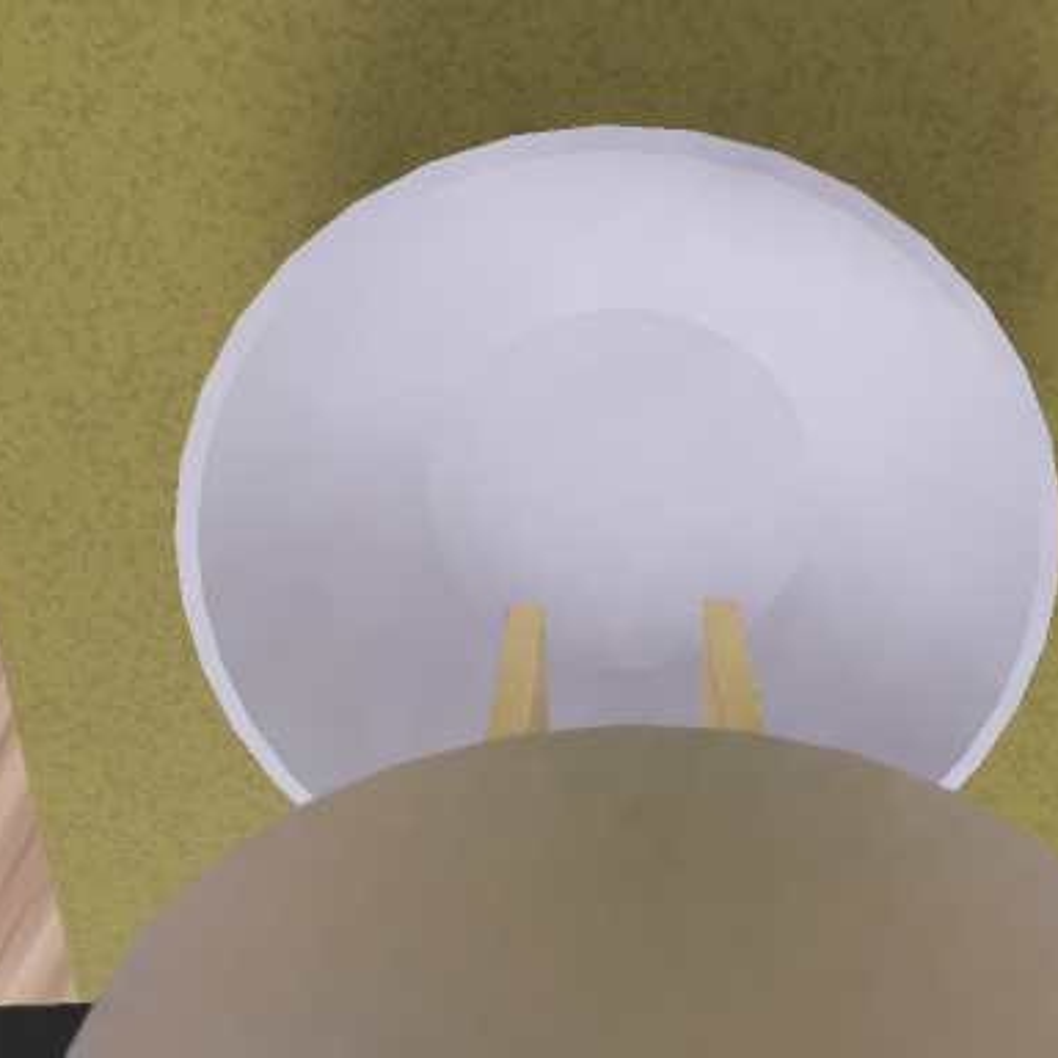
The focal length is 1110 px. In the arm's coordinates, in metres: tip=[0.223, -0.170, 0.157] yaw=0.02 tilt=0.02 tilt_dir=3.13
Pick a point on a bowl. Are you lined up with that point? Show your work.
Bowl: at (615, 464)
Where the gripper would land: (626, 479)
Gap right in the image ≈ -0.001 m
Gap up in the image ≈ 0.003 m
Image right, in the arm's axes = (cos(yaw), sin(yaw)) = (cos(0.02), sin(0.02)) = (1.000, 0.020)
Image up, in the arm's axes = (-sin(yaw), cos(yaw)) = (-0.020, 1.000)
Move = gap right · image right + gap up · image up = -0.001 · (1.000, 0.020) + 0.003 · (-0.020, 1.000) = (-0.001, 0.003) m
New position = tip + move = (0.223, -0.170) + (-0.001, 0.003) = (0.222, -0.167) m
Distance to move = √((-0.001)² + 0.003²) = 0.003 m
Lined up (within 0.02 m)? 0.003 < 0.02, so yes
